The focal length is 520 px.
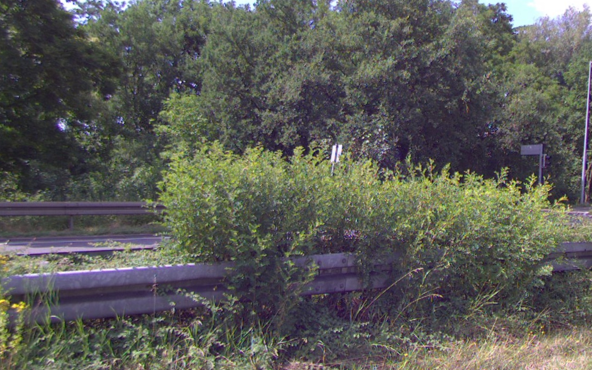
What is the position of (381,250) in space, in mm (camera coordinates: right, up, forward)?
(691, -505, 4184)

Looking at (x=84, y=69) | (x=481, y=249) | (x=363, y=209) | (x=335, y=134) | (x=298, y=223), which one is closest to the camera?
(x=298, y=223)

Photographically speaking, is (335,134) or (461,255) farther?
(335,134)

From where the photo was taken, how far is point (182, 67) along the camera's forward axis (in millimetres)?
40656

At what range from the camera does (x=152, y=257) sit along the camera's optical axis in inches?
150

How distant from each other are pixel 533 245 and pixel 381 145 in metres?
15.4

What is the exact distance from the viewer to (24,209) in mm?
13014

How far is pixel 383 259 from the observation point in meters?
4.30

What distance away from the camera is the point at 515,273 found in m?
4.86

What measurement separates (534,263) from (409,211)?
1.73 meters

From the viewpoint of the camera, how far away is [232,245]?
3575 millimetres

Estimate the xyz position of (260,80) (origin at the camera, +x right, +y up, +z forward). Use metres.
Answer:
(-1.66, 4.85, 25.56)

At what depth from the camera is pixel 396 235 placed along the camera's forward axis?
4.33 m

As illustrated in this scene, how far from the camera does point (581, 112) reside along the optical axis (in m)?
33.6

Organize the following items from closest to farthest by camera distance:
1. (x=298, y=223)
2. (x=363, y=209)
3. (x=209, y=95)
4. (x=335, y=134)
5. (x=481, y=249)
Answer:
(x=298, y=223), (x=363, y=209), (x=481, y=249), (x=335, y=134), (x=209, y=95)

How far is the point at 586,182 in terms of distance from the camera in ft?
127

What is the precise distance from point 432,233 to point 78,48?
12878 mm

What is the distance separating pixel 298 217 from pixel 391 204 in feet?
3.55

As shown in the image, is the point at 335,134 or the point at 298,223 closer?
the point at 298,223

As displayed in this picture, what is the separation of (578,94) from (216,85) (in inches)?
988

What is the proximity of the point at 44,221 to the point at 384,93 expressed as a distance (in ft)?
44.5

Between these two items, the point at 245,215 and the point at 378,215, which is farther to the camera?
the point at 378,215

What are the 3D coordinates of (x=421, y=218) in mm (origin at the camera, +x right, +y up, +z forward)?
(1100, -281, 4528)
